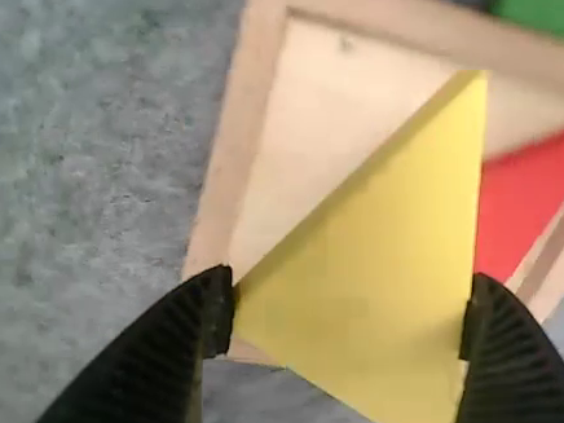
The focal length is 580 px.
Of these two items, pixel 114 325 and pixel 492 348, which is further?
pixel 114 325

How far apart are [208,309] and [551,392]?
59 millimetres

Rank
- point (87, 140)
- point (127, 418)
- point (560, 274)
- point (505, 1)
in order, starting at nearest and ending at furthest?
point (127, 418), point (505, 1), point (87, 140), point (560, 274)

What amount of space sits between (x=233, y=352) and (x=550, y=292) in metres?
0.104

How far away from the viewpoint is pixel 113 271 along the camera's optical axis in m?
0.180

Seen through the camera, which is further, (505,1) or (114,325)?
(114,325)

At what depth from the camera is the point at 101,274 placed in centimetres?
18.0

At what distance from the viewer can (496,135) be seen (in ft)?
0.530

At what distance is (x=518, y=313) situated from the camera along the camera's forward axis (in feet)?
0.360

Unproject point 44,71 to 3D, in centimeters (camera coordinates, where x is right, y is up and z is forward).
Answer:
(-5.8, 3.5, 14.8)

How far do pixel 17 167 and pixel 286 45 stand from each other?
78mm

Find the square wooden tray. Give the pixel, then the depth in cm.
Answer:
(232, 142), 15.1 cm

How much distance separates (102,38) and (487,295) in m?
0.108

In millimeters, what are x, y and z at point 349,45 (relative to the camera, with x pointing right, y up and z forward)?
(17, 42, 146)

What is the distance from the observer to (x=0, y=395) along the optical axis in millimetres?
202

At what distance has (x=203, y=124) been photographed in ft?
0.517

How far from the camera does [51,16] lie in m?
0.142

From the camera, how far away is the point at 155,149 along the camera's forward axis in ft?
0.526
